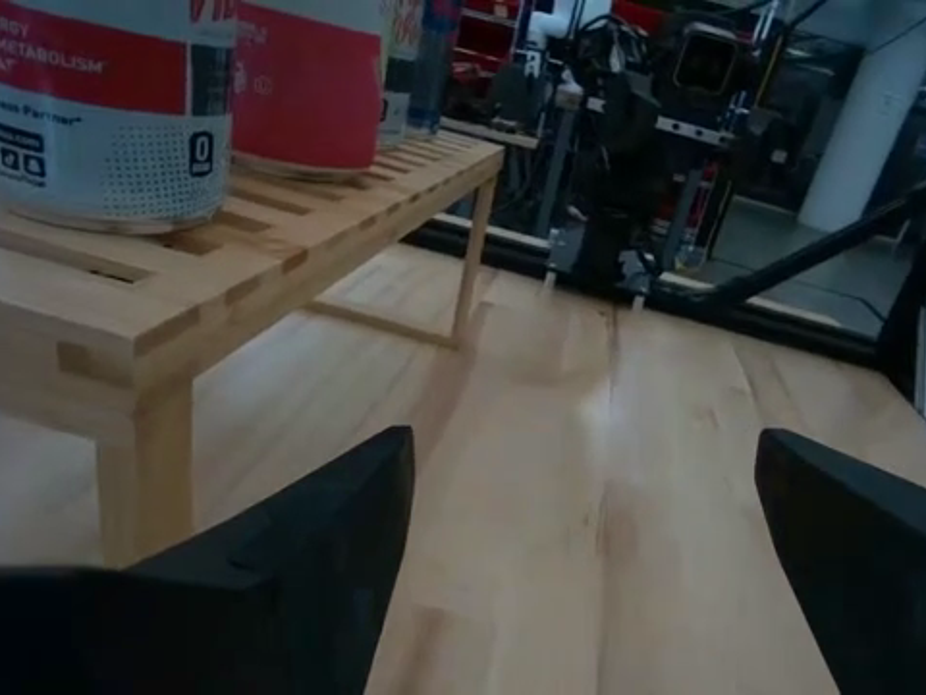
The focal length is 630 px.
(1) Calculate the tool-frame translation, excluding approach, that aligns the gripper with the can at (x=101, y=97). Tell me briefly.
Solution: It's 10.9 centimeters left and 6.2 centimeters up.
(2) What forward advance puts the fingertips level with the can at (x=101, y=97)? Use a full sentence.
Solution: The can at (x=101, y=97) lies ahead of the gripper tips, along the gripper axis, by 5.4 centimeters.
